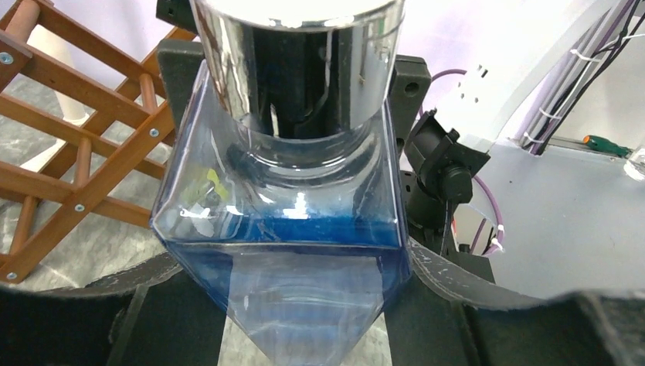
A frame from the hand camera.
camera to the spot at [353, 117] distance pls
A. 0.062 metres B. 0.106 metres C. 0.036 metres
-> A. 0.062 metres
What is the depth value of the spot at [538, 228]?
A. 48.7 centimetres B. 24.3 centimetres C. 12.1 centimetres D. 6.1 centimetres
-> A. 48.7 centimetres
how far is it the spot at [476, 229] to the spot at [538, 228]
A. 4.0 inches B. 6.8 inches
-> A. 4.0 inches
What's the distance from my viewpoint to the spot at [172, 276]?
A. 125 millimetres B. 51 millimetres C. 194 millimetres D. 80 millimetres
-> D. 80 millimetres
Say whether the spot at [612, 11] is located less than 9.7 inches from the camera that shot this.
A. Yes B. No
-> B. No
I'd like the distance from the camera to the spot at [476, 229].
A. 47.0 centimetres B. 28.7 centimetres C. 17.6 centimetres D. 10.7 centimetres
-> A. 47.0 centimetres
